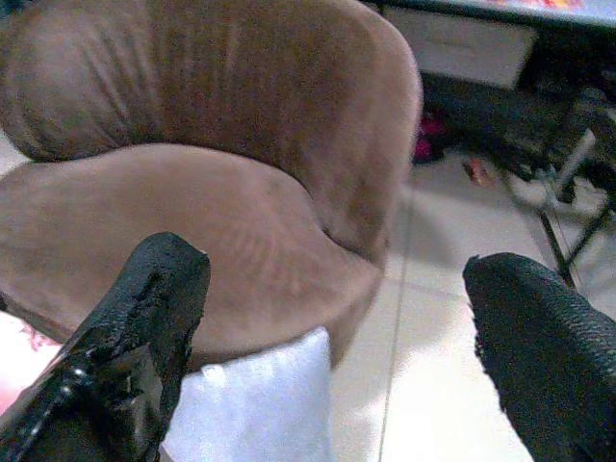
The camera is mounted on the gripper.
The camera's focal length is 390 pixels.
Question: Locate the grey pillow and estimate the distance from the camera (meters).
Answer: (261, 398), 0.53 m

